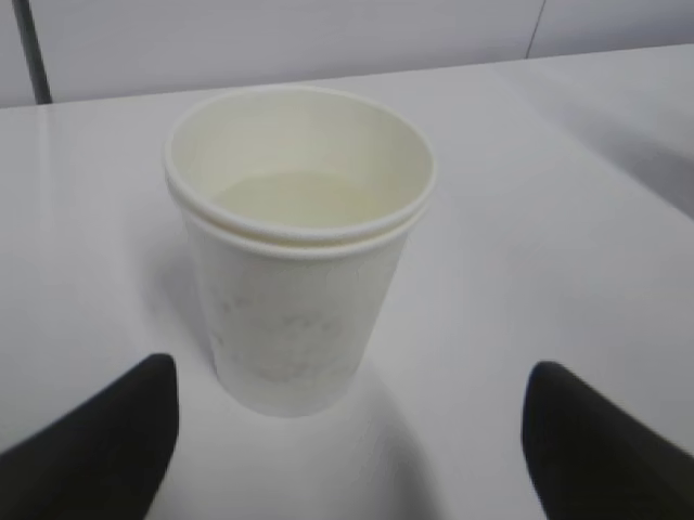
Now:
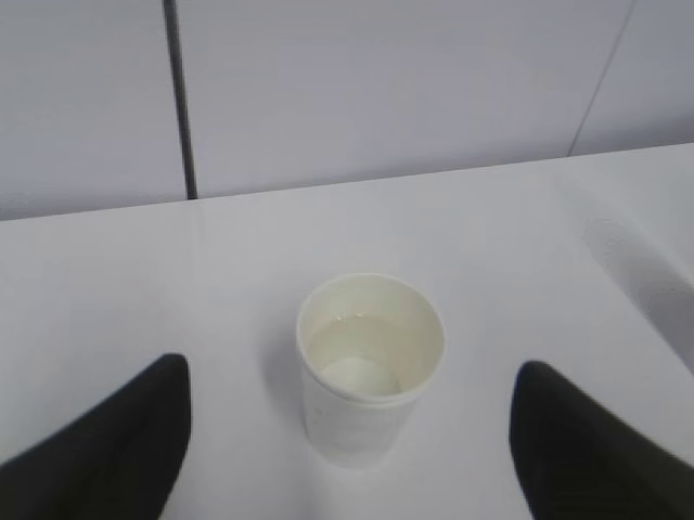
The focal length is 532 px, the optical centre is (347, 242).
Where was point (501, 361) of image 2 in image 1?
[497, 258]
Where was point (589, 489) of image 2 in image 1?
on the gripper
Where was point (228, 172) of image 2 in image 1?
[93, 65]
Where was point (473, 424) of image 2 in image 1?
[475, 337]
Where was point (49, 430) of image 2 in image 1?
out of view
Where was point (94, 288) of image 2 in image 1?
out of view
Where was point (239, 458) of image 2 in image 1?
hidden
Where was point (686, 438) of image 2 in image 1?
out of view
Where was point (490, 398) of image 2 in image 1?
[492, 302]
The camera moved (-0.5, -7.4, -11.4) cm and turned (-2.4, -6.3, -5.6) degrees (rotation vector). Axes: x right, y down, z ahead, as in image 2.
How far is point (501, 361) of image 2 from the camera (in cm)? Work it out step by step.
In image 1: (497, 258)
Lens distortion: small
With the camera's turn undone = (497, 258) rotated by (2.4, 6.3, 5.6) degrees = (561, 254)
Disparity in y = 254 − 361 = -107 px
Pixels from centre = 254 − 242 = 12 px
Depth = (focal length × move down − pixels from centre × move ahead) ÷ disparity = (532 × (-7.4) − 12 × (-11.4)) ÷ (-107) = (-3936.8 − (-136.8)) ÷ (-107) = -3800 ÷ (-107) = 35.5 cm
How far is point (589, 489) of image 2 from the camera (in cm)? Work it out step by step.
In image 1: it moves with the camera, so can't triangulate
Depth by eye ≈ 8.2 cm
